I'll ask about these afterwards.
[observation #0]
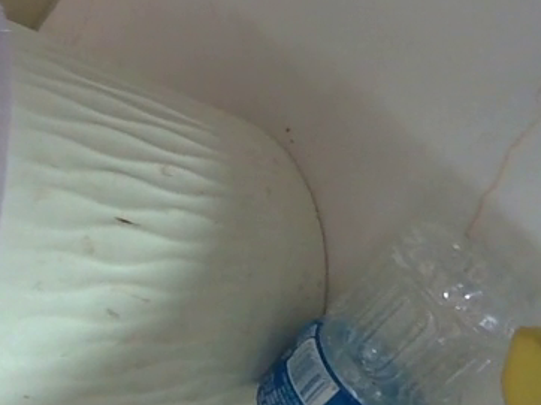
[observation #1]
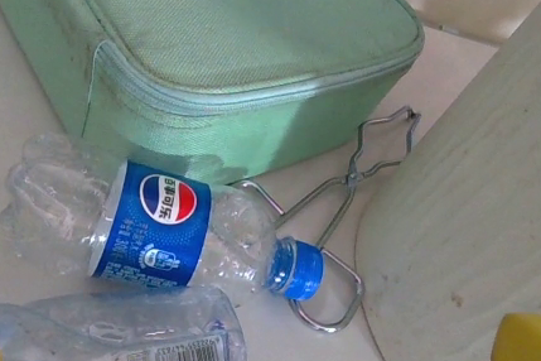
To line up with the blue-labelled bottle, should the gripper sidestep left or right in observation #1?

left

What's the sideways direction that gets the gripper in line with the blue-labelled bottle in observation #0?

right

